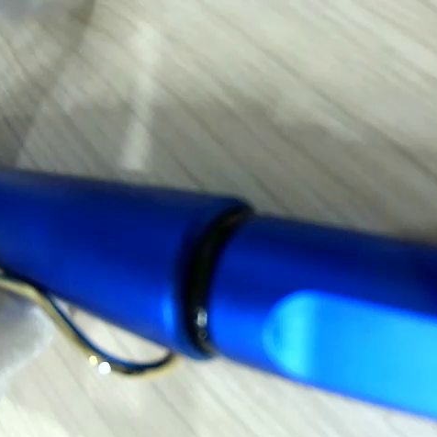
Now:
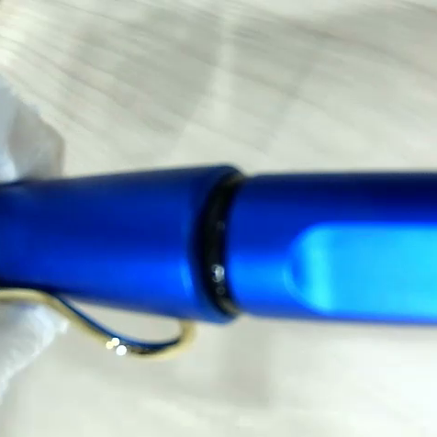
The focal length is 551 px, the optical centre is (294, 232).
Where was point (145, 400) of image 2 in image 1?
out of view
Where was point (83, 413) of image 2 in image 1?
out of view
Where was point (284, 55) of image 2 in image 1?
out of view
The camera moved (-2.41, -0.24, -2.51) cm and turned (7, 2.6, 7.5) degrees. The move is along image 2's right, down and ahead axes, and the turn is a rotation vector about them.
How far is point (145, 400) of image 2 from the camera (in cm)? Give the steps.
Same point in image 1: out of view, so can't triangulate
Depth by eye: about 8.2 cm
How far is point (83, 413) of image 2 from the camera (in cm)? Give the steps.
Same point in image 1: out of view, so can't triangulate
Depth by eye: about 9.0 cm
